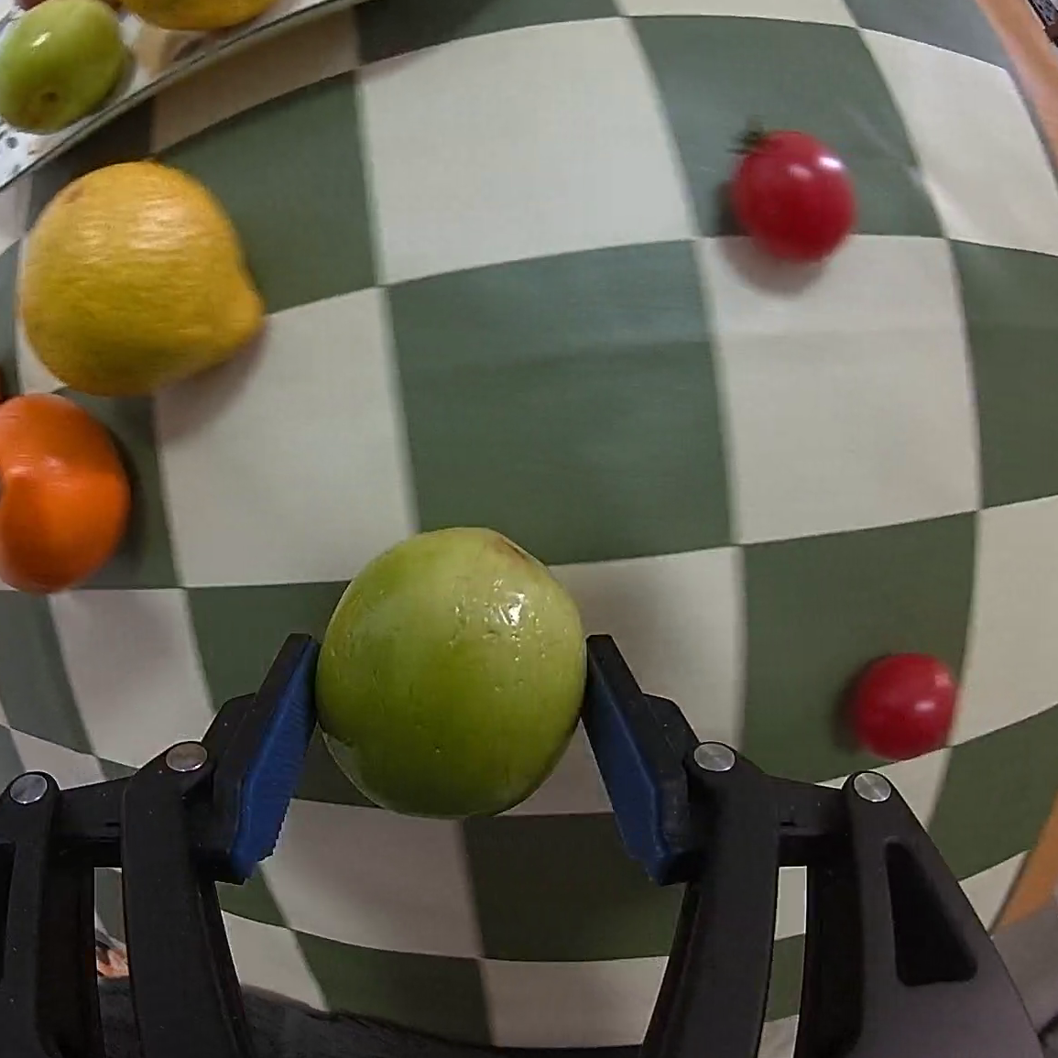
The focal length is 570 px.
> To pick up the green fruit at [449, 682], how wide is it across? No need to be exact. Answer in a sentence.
The true width of the green fruit at [449, 682] is 5 cm.
